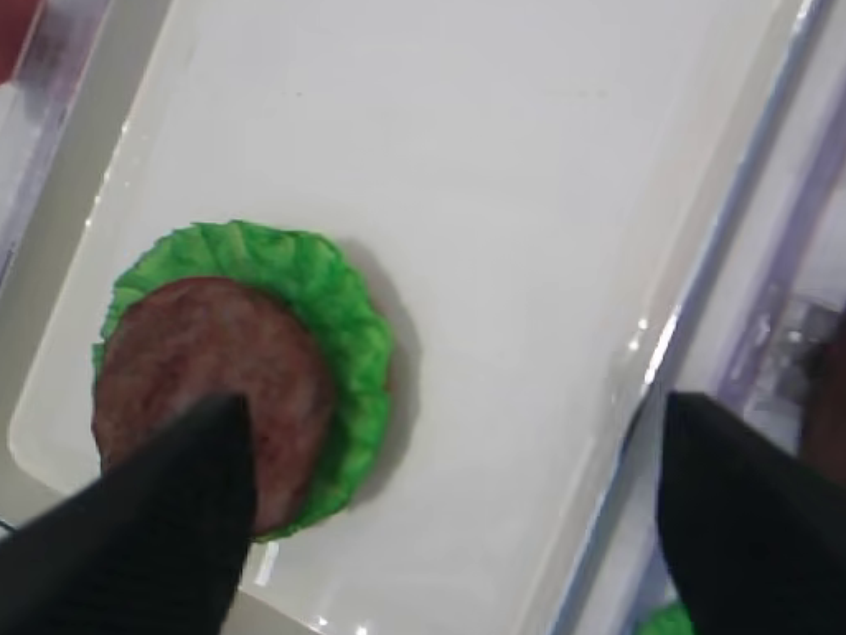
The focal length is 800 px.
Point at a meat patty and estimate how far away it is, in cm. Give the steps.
Location: (202, 337)
Opposite edges: (106, 349), (324, 439)
Apparent size = √((324 − 106)² + (439 − 349)²) = 236 px
Real size ≈ 8.3 cm
Distance = focal length × real size ÷ apparent size = 800 × 8.3 ÷ 236 = 28.1 cm
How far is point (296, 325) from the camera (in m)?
0.281
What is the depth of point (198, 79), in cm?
33.8
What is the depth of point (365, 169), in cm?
31.7
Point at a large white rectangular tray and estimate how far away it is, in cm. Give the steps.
Location: (507, 99)
Opposite edges: (127, 120), (665, 339)
Apparent size = √((665 − 127)² + (339 − 120)²) = 581 px
Real size ≈ 23.9 cm
Distance = focal length × real size ÷ apparent size = 800 × 23.9 ÷ 581 = 32.9 cm
